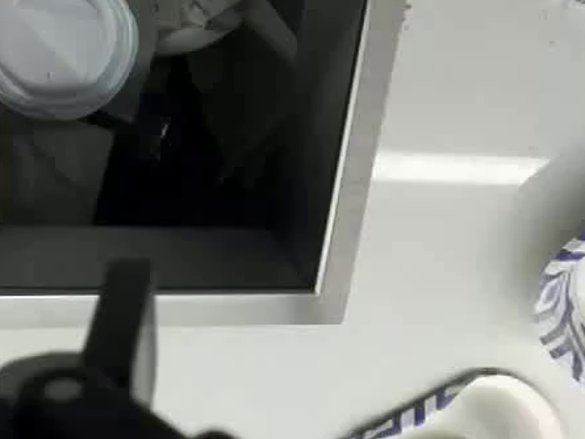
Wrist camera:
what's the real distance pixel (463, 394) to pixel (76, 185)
26 cm

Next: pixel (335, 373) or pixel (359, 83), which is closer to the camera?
Pixel (359, 83)

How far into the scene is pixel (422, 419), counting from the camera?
52 cm

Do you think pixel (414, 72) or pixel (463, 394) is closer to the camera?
Pixel (414, 72)

